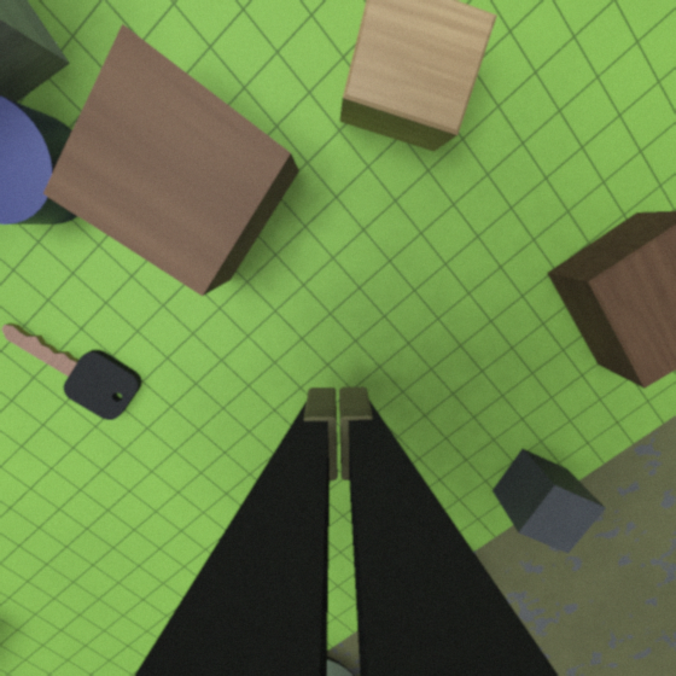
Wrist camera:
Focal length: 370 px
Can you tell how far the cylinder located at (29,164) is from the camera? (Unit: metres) roughly 0.11 m
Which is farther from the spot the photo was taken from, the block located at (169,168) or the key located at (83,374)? the key
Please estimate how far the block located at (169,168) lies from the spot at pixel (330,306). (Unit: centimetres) roughly 7 cm
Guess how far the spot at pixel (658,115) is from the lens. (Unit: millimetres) roughly 128 mm
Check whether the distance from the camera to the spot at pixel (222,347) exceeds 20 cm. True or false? false
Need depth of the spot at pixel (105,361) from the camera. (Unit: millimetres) roughly 143 mm
